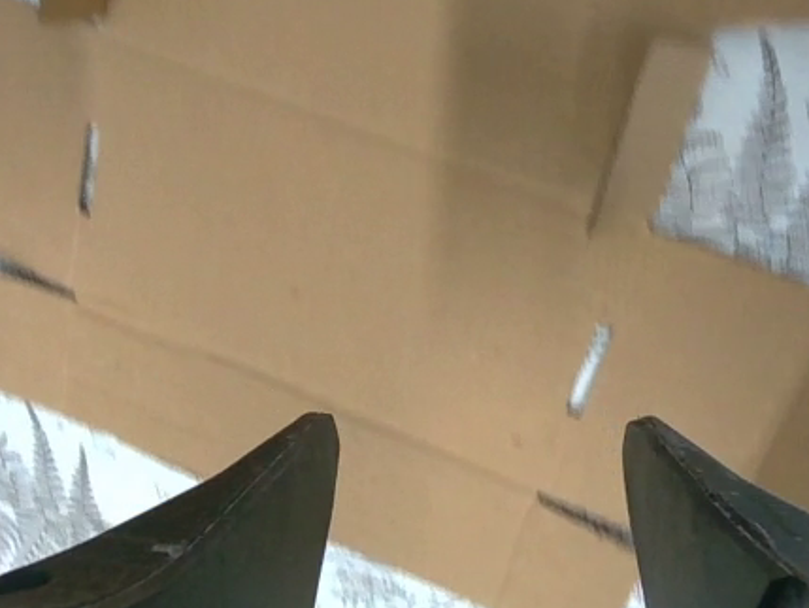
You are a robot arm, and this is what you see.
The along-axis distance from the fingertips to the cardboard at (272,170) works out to 0.117 metres.
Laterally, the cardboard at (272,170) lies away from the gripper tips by 0.064 metres left.
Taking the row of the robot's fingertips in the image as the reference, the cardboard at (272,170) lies above it.
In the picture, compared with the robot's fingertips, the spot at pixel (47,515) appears lower.
